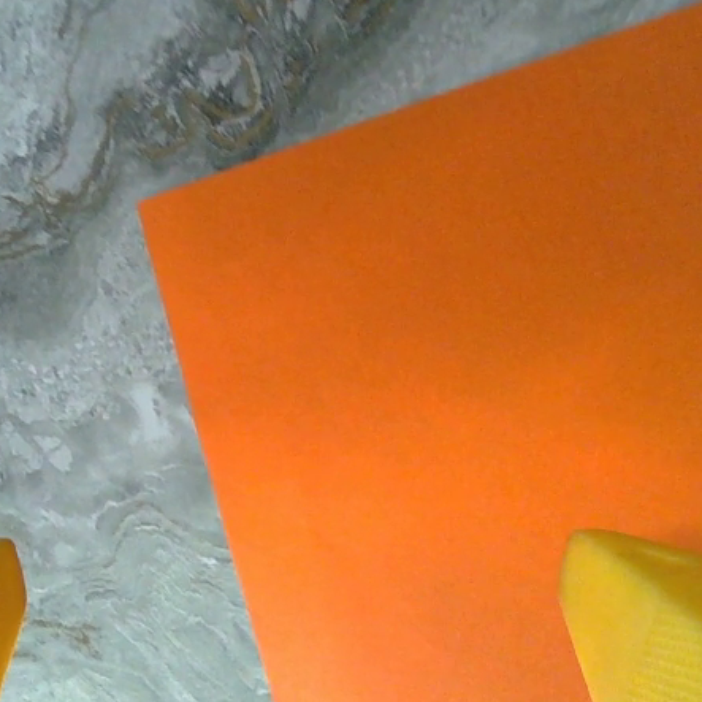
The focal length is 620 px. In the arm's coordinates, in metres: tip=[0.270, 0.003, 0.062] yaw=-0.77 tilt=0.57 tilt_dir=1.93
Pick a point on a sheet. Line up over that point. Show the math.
Sheet: at (490, 347)
Spot straight below the gripper: (407, 448)
Error right in the image ≈ 0.017 m
Error up in the image ≈ 0.024 m
Image right, in the arm's axes = (cos(yaw), sin(yaw)) = (cos(-0.77), sin(-0.77)) = (0.718, -0.696)
Image up, in the arm's axes = (-sin(yaw), cos(yaw)) = (0.696, 0.718)
Move = error right × image right + error up × image up = 0.017 × (0.718, -0.696) + 0.024 × (0.696, 0.718) = (0.029, 0.005) m
Target = tip + move = (0.270, 0.003) + (0.029, 0.005) = (0.299, 0.008) m
Distance to move = √(0.029² + 0.005²) = 0.029 m
Lined up already (within 0.02 m)? 0.029 ≥ 0.02, so no
